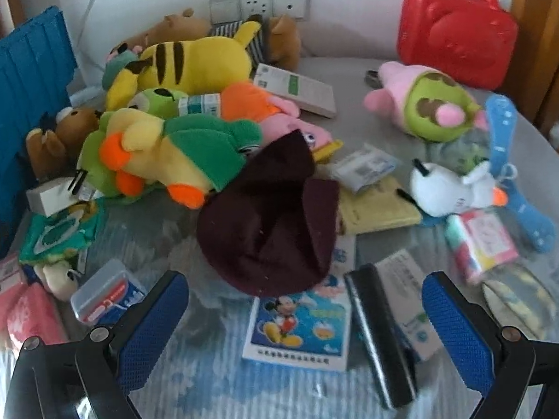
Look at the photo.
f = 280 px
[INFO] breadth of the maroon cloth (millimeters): 160
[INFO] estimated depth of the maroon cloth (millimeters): 305
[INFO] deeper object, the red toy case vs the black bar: red toy case
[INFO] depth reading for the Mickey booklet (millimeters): 253
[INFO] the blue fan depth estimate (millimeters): 350
